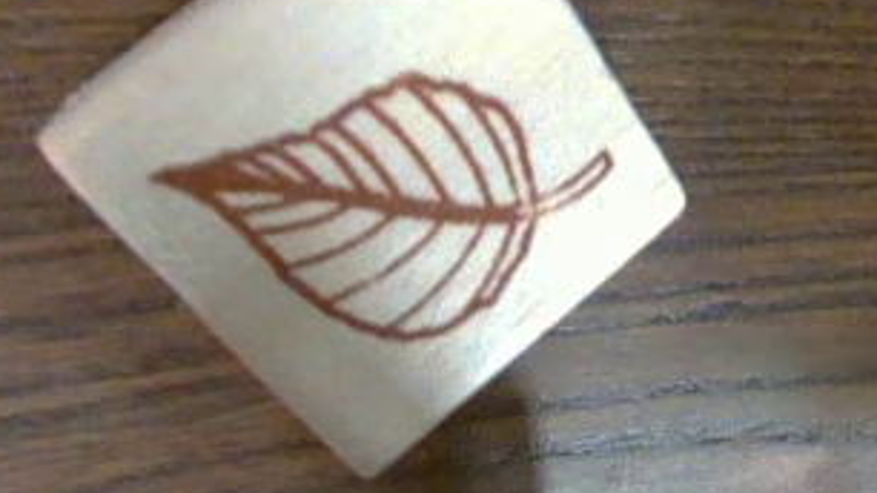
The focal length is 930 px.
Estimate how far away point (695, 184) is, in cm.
10.4
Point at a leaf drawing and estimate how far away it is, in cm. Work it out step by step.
Pixel: (391, 204)
Endpoints: (291, 288), (454, 81)
Apparent size = √((454 - 291)² + (288 - 81)²) = 263 px
Physical size ≈ 1.7 cm
Depth = focal length × physical size / apparent size = 930 × 1.7 / 263 = 6.0 cm
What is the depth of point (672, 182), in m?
0.067
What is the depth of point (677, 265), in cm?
10.6
